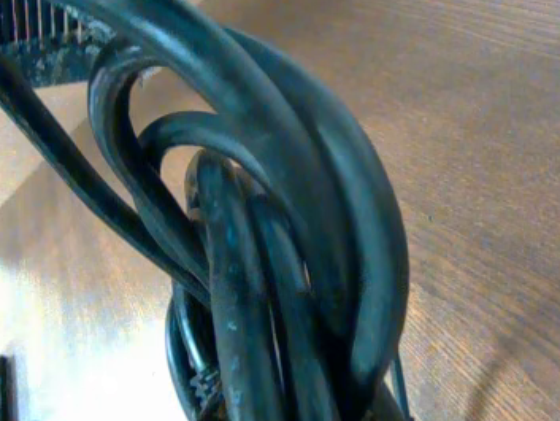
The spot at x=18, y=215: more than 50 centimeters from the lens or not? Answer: yes
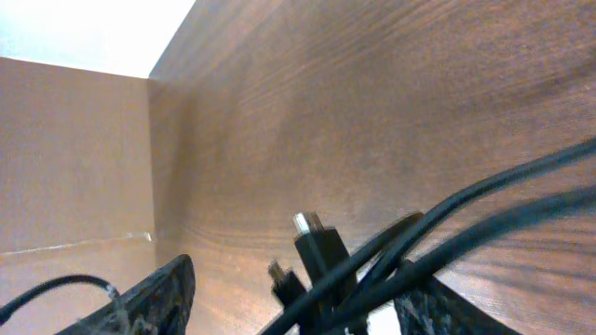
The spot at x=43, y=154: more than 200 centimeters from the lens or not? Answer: no
